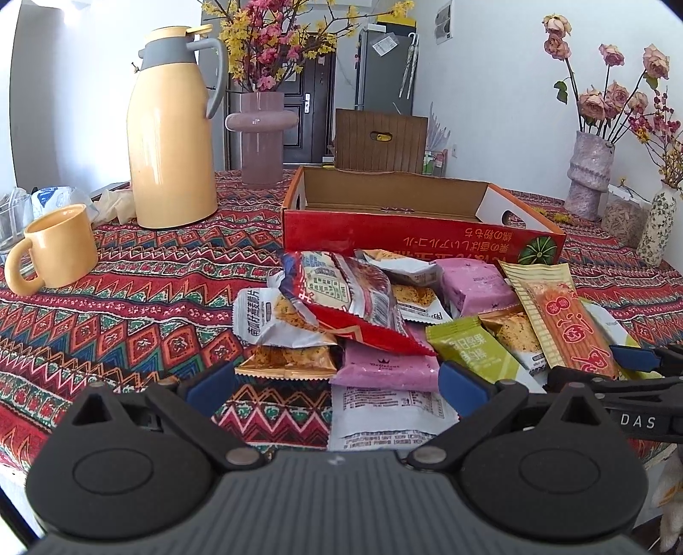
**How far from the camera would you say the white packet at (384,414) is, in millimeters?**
Looks like 168 mm.

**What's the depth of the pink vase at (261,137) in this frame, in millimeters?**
Depth: 570 mm.

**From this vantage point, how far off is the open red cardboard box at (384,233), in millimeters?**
It's about 299 mm away.

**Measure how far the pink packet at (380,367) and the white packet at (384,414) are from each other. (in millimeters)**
I get 29 mm.

